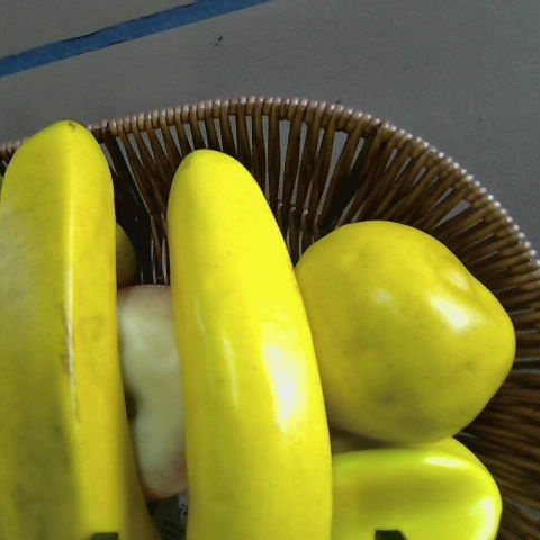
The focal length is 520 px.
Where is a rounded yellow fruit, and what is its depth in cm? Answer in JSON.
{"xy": [415, 338], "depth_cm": 15.1}
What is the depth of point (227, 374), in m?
0.142
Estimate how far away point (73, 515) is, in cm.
14.0
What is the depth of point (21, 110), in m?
0.277
